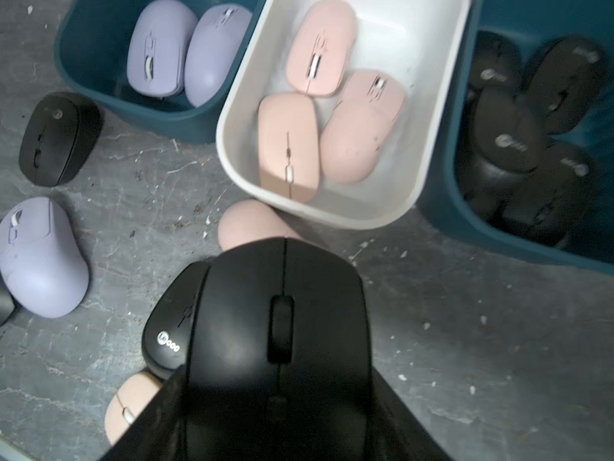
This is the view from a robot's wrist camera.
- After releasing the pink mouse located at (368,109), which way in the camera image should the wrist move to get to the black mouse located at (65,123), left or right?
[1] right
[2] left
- [2] left
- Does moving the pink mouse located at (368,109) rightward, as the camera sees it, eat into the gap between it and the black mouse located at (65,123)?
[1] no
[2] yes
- [1] no
